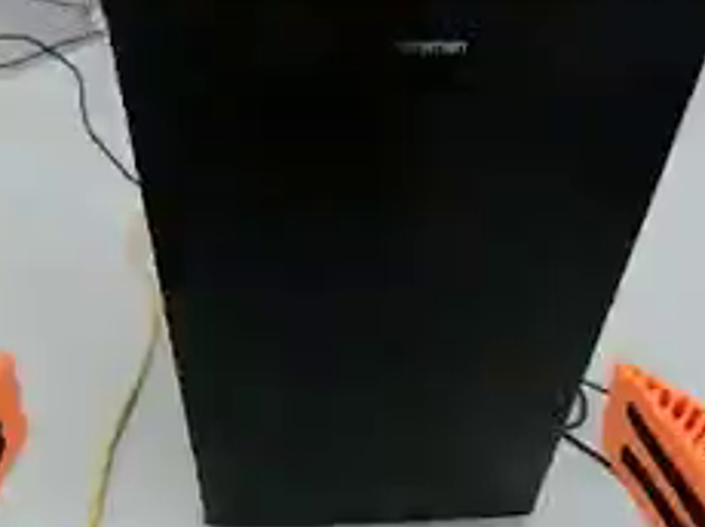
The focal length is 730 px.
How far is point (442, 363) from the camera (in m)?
0.795
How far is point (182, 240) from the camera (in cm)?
67.0
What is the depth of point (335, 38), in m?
0.545
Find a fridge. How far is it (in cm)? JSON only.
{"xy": [393, 225], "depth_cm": 66.4}
